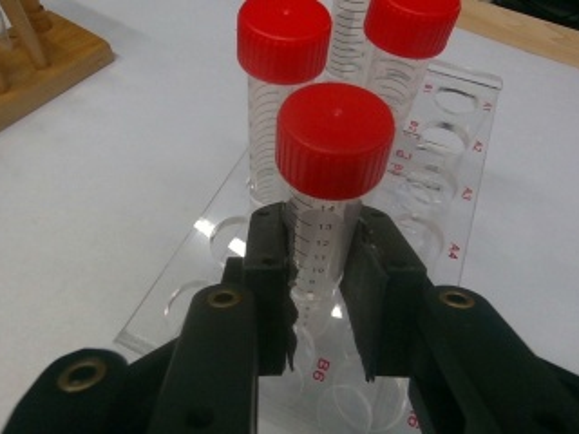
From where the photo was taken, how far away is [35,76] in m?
0.241

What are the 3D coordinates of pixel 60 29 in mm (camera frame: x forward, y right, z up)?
(269, -160, 131)

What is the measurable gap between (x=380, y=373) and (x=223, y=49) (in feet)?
0.885

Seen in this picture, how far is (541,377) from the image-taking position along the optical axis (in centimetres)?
5.3

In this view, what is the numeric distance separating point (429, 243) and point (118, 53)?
265 millimetres

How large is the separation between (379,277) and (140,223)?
0.524 feet

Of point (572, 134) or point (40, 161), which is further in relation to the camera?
point (572, 134)

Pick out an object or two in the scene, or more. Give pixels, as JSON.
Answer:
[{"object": "clear acrylic rack", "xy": [455, 170]}]

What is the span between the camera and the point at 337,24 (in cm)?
14.7

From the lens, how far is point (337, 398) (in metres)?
0.078

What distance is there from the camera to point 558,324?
183mm

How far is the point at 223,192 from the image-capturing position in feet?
0.390

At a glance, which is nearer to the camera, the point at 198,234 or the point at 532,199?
the point at 198,234

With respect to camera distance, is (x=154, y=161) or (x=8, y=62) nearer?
(x=154, y=161)

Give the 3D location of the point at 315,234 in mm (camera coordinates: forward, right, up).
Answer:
(72, 5, -3)

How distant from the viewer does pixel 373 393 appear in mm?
79

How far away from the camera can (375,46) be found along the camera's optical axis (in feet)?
0.311

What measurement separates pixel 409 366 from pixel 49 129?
0.812 feet
